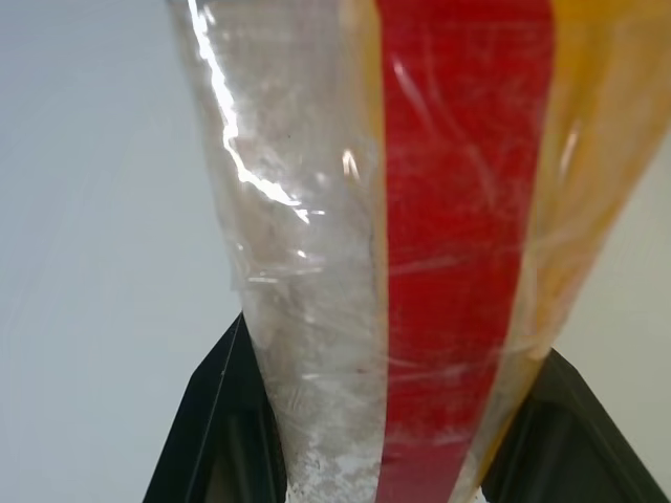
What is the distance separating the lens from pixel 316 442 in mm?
70

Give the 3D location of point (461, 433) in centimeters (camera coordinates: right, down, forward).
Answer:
(2.0, 2.9, 6.7)

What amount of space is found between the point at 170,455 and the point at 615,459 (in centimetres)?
6.5

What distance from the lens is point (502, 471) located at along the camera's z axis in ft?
0.222

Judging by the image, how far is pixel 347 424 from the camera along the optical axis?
0.068 metres

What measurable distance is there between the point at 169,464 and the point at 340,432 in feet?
0.087

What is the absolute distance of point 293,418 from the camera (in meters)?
0.069

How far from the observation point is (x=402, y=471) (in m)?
0.069

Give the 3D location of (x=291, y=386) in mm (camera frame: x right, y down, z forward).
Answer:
(-7, 22, 69)

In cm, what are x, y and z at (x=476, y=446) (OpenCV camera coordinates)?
(2.3, 3.1, 6.8)

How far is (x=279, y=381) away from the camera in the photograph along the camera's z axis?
0.227 ft

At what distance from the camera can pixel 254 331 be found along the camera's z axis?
0.247ft

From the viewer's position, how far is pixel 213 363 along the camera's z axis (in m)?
0.069

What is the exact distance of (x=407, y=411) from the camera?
0.066 m
